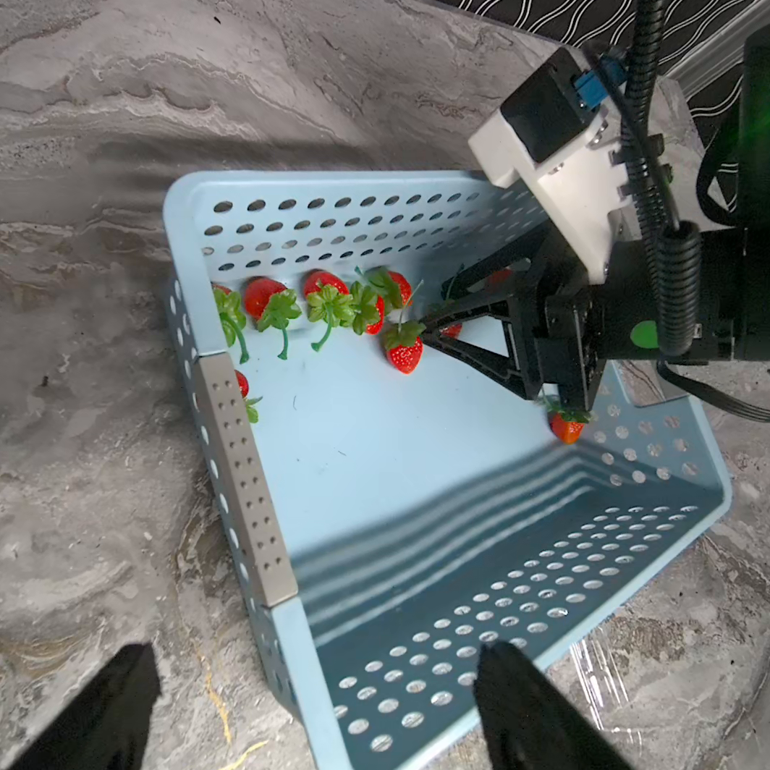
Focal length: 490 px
Lining the jaws up with the strawberry at [272, 302] requires a translation of 1.1 inches to the left and 0.6 inches up.
The axial distance from the jaws to the strawberry at [272, 302] is 7.4 inches.
To reach the blue basket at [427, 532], the hand has to go right.
Looking through the camera, the blue basket is about 11.5 inches away.
